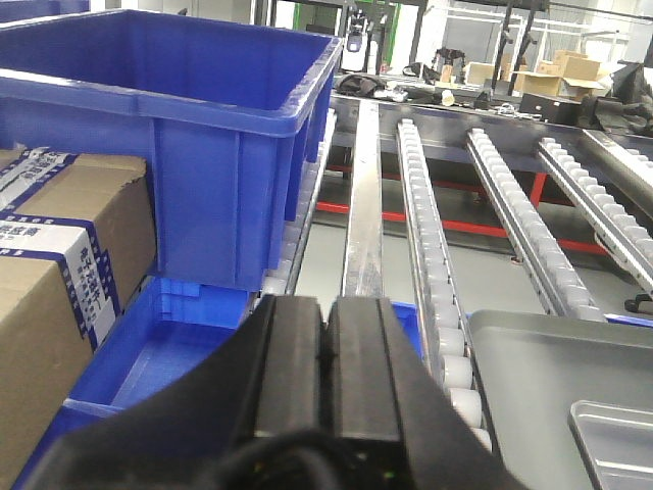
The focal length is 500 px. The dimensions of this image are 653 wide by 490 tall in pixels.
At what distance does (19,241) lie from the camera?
1.007ft

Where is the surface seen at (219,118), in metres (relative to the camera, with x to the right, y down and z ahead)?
(-0.067, -0.073, 0.355)

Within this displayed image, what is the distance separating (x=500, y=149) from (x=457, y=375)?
0.745 m

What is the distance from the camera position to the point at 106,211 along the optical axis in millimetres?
350

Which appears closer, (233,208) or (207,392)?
(207,392)

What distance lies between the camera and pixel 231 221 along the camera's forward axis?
42.2 centimetres

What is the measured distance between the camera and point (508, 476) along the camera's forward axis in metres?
0.065

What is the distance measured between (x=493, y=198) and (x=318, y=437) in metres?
0.781

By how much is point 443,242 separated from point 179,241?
32.6cm

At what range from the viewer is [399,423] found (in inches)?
2.98

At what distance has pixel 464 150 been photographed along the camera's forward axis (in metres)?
1.053

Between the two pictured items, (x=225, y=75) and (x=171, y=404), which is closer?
(x=171, y=404)

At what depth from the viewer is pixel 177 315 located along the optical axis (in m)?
1.199

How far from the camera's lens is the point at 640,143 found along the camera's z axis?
102.0 centimetres

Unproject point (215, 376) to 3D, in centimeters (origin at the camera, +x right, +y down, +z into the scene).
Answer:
(-1.6, 2.5, 8.3)

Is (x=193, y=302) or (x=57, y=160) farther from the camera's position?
(x=193, y=302)

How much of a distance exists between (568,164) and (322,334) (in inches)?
37.08
